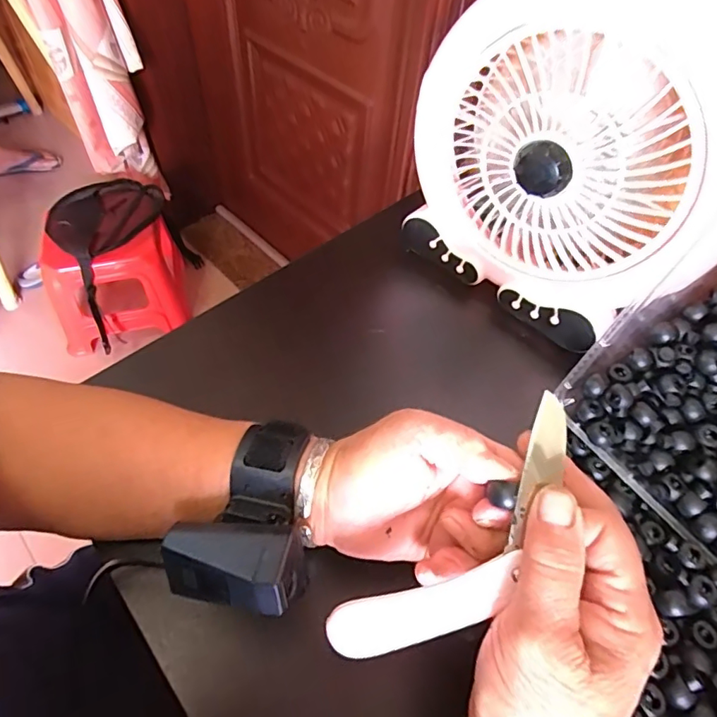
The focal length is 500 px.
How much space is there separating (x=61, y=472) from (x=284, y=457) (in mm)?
122

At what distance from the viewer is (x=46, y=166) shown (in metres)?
1.70

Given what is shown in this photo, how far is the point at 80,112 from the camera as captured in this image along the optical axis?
1.12m

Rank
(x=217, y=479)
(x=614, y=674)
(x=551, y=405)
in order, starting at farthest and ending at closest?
1. (x=217, y=479)
2. (x=551, y=405)
3. (x=614, y=674)

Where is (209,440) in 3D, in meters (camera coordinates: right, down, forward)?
(-0.082, 0.044, 0.280)

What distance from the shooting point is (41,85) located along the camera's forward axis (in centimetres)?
206.0

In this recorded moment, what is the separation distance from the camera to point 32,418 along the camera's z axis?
0.28 meters

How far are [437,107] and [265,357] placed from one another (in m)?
0.28

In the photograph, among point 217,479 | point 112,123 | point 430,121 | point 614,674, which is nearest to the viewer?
point 614,674

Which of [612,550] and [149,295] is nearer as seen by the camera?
[612,550]

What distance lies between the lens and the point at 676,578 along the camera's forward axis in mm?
324

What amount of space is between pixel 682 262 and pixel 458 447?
0.22 meters

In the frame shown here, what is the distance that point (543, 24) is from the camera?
31.0 cm

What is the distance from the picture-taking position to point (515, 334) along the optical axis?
1.473 ft

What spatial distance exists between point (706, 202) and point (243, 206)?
1.44 metres

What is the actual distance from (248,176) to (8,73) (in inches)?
62.66

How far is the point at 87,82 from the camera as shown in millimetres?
1039

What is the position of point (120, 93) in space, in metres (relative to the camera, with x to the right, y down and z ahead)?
(-0.543, -0.604, 1.060)

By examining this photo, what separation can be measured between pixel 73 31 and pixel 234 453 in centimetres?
114.6

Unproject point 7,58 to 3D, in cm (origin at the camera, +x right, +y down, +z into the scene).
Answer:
(-154.1, -131.3, 201.1)

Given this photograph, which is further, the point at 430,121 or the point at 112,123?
the point at 112,123

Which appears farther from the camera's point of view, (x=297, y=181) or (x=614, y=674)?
(x=297, y=181)

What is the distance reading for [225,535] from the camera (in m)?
0.25
